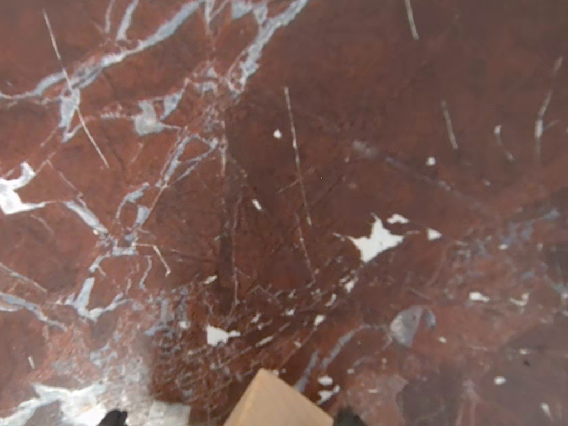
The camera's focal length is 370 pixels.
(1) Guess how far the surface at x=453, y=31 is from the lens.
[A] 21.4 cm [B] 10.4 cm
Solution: B
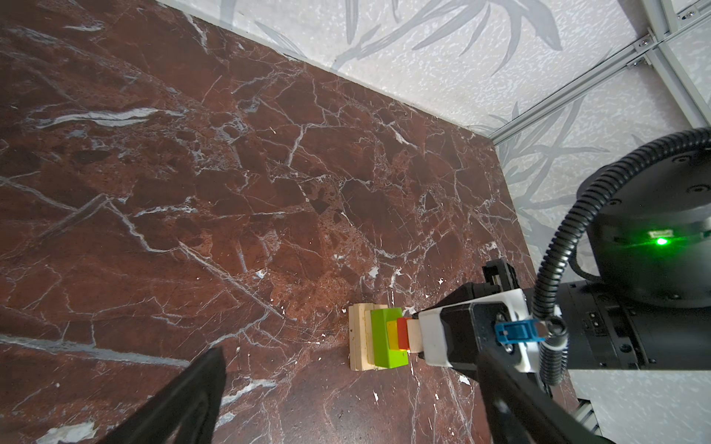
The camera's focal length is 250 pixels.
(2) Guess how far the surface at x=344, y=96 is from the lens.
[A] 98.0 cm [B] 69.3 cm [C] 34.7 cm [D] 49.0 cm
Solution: D
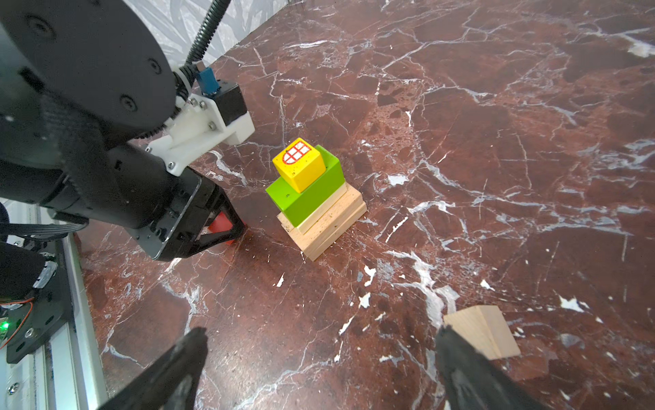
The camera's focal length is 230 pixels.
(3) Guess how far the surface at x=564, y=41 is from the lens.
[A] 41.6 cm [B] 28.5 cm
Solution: B
